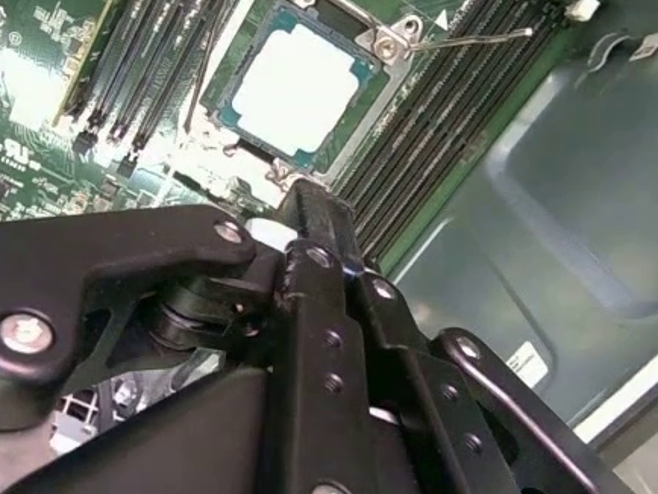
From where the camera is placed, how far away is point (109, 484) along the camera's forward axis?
0.194 ft

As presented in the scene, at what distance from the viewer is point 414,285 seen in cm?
29.4

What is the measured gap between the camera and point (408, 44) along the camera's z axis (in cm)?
25.7

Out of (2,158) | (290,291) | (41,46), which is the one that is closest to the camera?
(290,291)

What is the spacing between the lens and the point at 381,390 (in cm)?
10.5

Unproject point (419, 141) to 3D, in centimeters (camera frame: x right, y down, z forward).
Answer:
(4.1, -4.8, 28.0)

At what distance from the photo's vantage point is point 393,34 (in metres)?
0.253

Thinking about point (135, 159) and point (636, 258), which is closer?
point (636, 258)

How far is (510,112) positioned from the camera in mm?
281

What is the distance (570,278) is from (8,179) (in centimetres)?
24.2

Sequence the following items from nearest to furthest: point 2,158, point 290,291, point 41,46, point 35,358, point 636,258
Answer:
point 35,358 → point 290,291 → point 636,258 → point 41,46 → point 2,158

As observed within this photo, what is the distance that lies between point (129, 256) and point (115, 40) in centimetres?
18.6

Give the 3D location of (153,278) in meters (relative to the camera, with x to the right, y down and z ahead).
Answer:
(-0.029, 0.005, 0.096)

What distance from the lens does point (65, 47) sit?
9.60 inches

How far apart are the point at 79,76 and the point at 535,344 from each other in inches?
7.69

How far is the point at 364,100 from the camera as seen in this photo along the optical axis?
269 mm

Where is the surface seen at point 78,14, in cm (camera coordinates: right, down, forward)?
(-10.4, -9.6, 23.9)

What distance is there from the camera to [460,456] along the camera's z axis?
0.082m

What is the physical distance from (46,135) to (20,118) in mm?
13

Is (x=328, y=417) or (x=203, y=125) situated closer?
(x=328, y=417)

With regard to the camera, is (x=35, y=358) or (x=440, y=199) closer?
(x=35, y=358)

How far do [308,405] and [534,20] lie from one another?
0.234 metres

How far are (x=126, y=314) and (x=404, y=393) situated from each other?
1.91 inches
